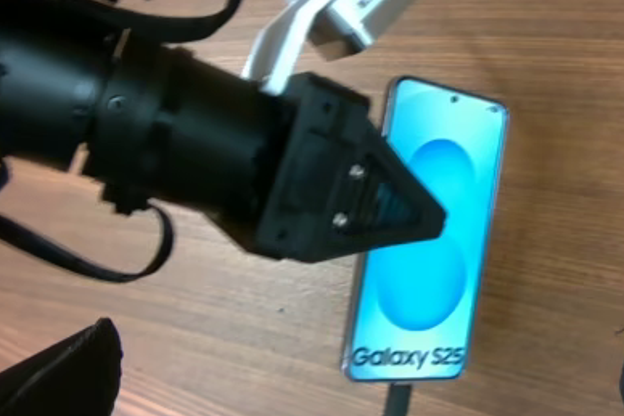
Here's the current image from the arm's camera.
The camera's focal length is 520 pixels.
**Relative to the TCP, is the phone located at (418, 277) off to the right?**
yes

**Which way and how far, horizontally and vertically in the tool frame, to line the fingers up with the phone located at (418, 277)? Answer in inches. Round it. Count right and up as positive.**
(1, -3)

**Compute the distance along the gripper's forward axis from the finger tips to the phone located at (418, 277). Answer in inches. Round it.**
5

